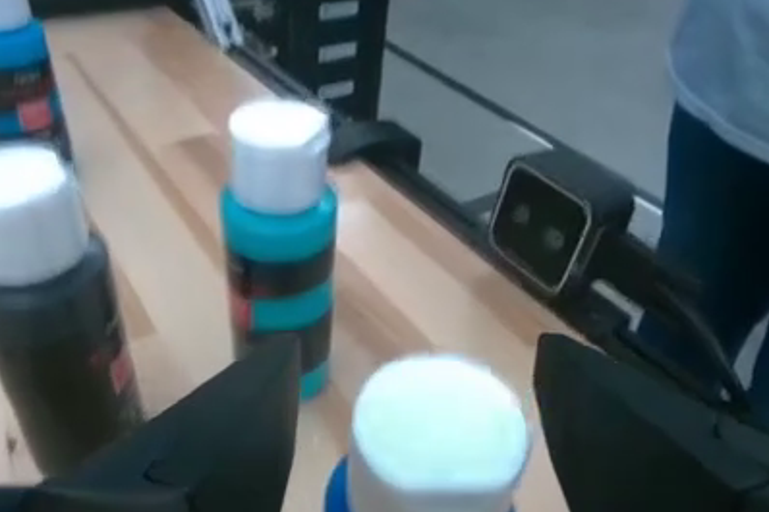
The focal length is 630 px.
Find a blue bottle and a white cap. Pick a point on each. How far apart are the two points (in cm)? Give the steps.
Blue bottle: pixel (279, 198), depth ≈ 16.7 cm
White cap: pixel (437, 426), depth ≈ 9.3 cm
Gap in the image plane ≈ 5.3 cm
Depth gap = 16.7 − 9.3 = 7.4 cm
Distance = √(gap in the image plane² + depth gap²) = √(5.3² + 7.4²) = 9.1 cm
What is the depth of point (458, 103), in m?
2.30
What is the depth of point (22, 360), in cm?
15.1
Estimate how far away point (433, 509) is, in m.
0.09
